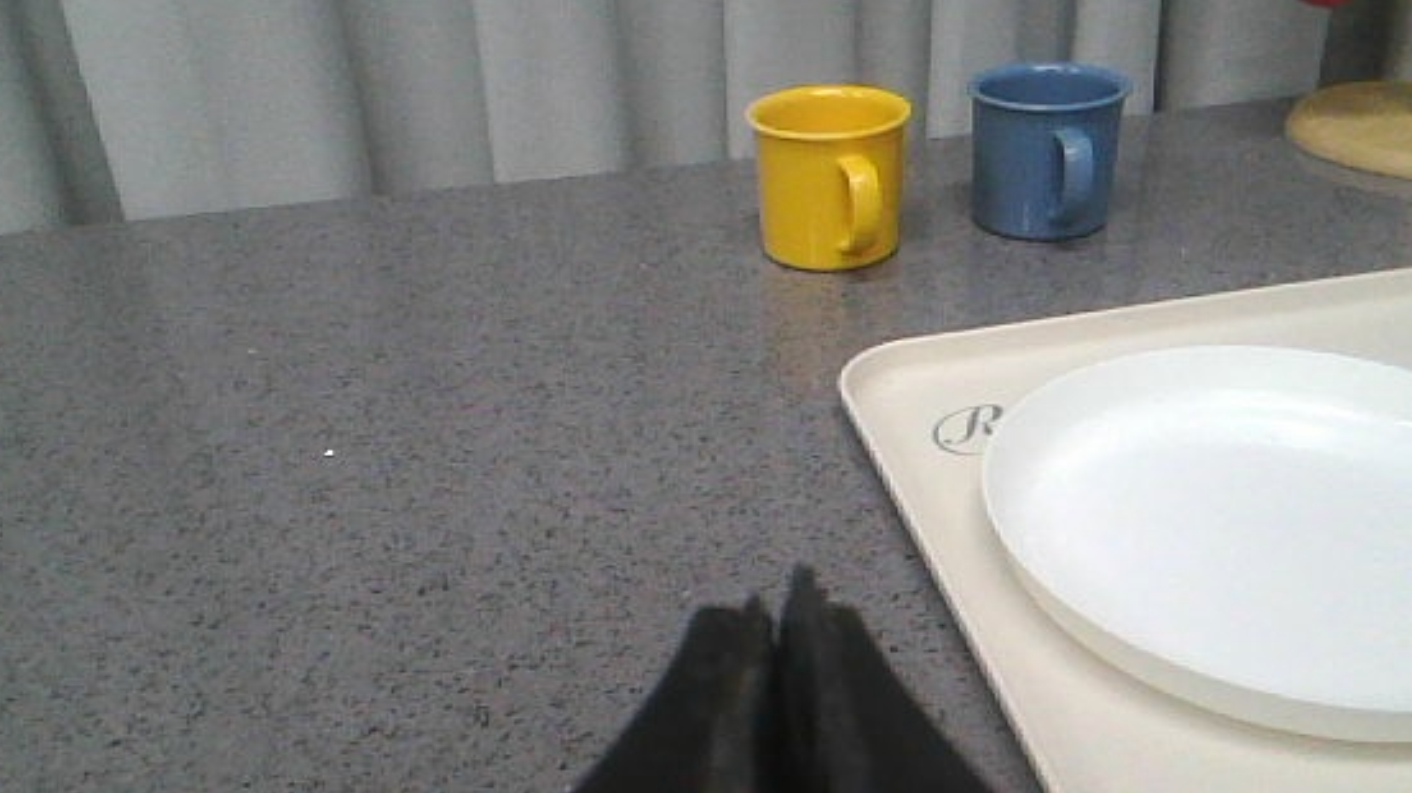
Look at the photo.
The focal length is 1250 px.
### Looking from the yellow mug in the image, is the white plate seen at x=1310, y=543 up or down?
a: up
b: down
b

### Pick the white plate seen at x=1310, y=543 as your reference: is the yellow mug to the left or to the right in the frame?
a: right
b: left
b

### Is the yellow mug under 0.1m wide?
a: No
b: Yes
b

